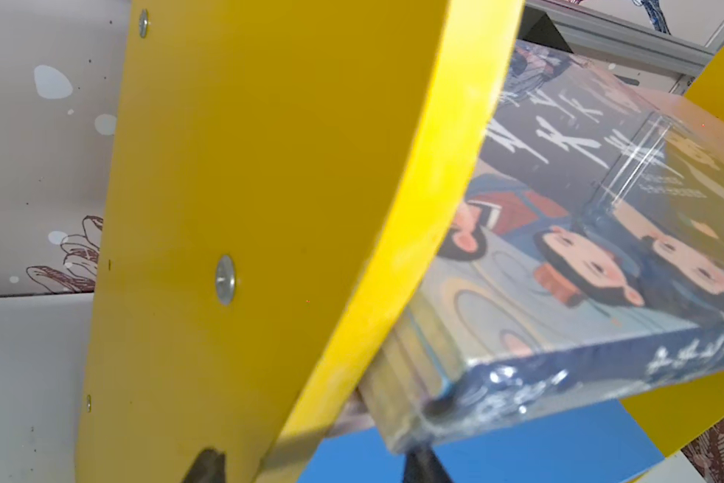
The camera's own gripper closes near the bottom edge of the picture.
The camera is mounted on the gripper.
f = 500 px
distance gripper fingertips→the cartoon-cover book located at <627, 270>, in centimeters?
9.1
